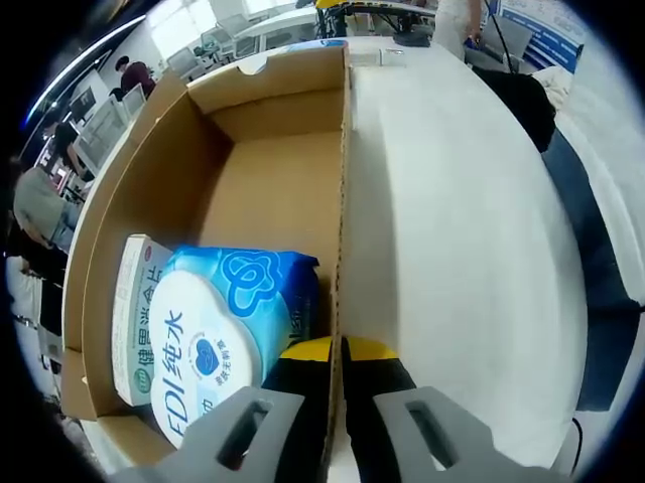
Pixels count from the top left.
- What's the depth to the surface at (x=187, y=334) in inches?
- 2.9 inches.
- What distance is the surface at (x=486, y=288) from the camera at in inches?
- 4.9 inches.
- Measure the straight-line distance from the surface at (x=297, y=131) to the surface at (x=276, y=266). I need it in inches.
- 6.2 inches.
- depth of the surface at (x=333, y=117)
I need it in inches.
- 6.8 inches.
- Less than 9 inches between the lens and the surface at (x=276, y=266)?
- Yes.
